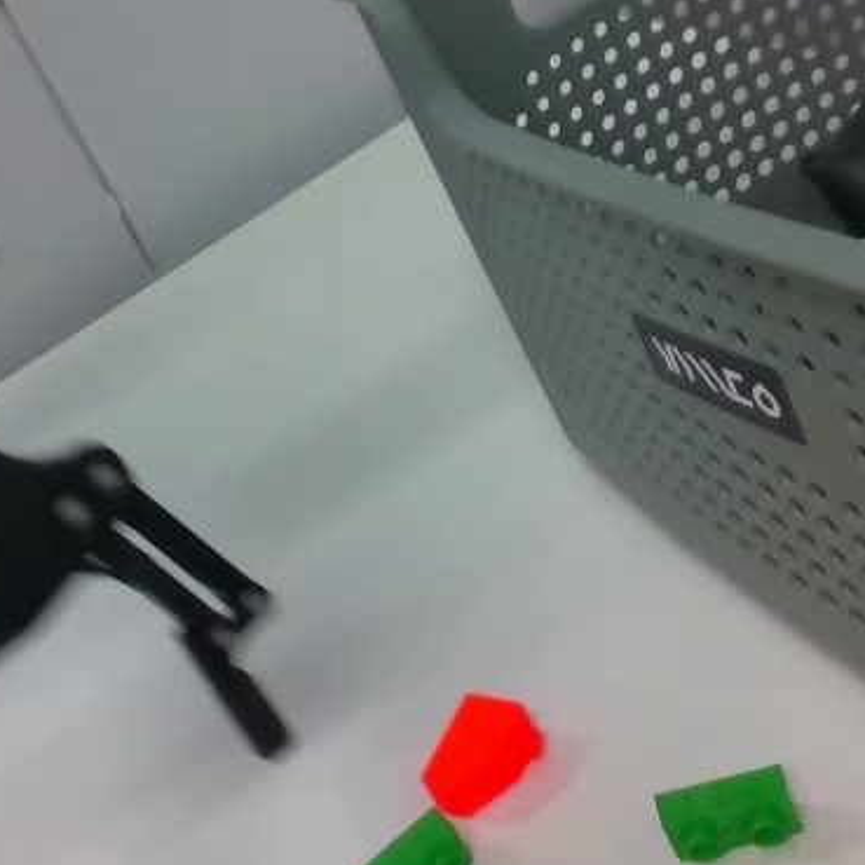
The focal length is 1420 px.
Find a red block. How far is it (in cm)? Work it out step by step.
Position in the image: (484, 748)
Edge pixels: (439, 807), (523, 703)
Apparent size = sqrt((523 - 439)^2 + (807 - 703)^2) = 134 px
Real size: about 3.7 cm
Distance from the camera = focal length * real size / apparent size = 1420 * 3.7 / 134 = 39.2 cm
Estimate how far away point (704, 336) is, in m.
0.329
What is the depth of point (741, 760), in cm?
37.5
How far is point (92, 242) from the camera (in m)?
0.815
